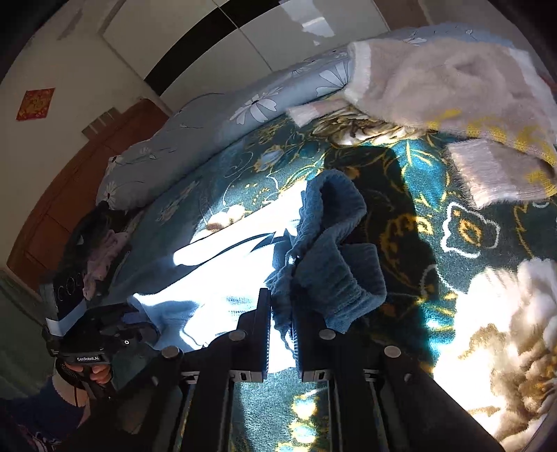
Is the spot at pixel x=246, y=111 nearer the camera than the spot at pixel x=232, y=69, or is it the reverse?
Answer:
The spot at pixel x=246, y=111.
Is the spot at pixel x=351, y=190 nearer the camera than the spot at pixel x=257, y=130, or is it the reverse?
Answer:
The spot at pixel x=351, y=190.
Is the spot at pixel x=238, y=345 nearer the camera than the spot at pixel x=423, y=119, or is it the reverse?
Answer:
The spot at pixel x=238, y=345.
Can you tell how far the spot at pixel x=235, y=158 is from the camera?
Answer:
47.4 cm.
